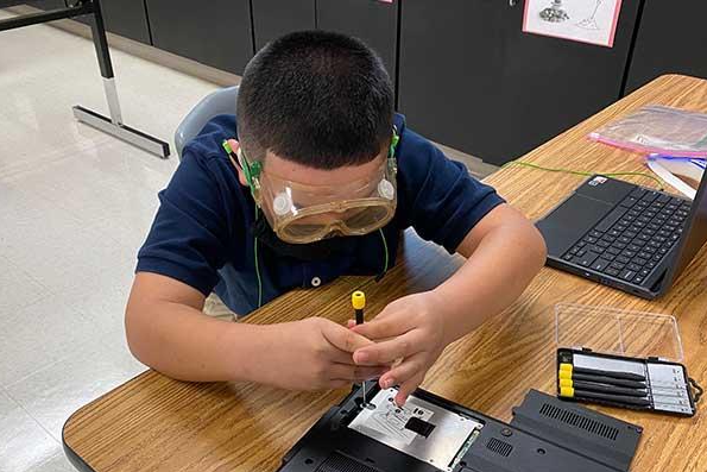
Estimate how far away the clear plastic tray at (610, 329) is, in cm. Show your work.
Endpoints: (554, 323), (681, 339)
Physical size ~ 16.0 cm
Apparent size = sqrt((681 - 554)**2 + (339 - 323)**2) = 128 px
Focal length ~ 670 px
Depth = focal length * physical size / apparent size = 670 * 16.0 / 128 = 83.8 cm
